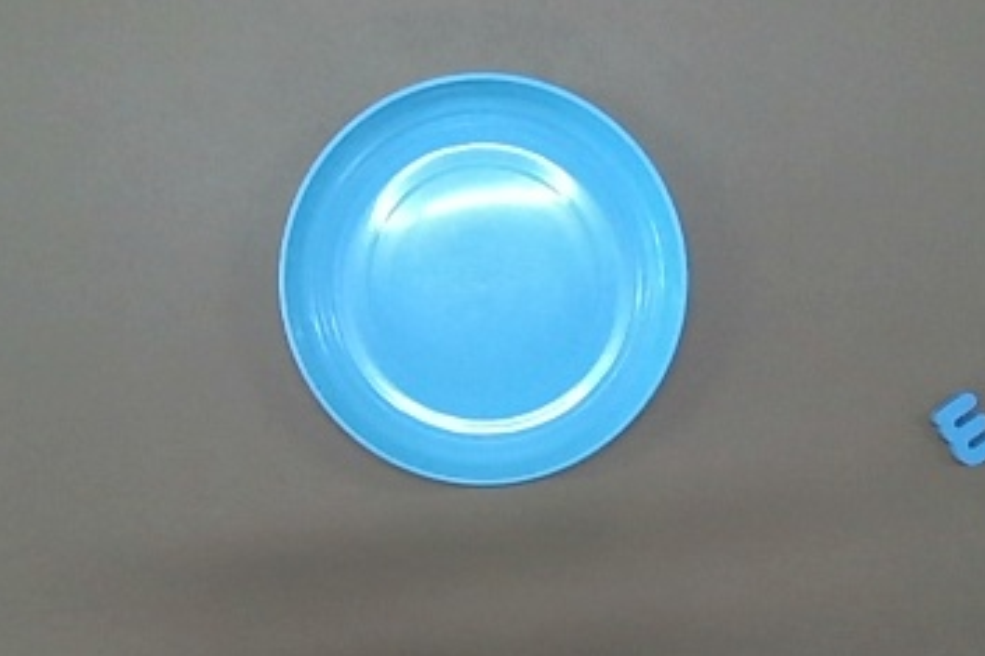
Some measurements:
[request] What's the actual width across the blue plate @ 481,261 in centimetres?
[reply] Around 19.6 centimetres across.
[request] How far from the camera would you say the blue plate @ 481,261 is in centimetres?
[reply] 53.8 centimetres.
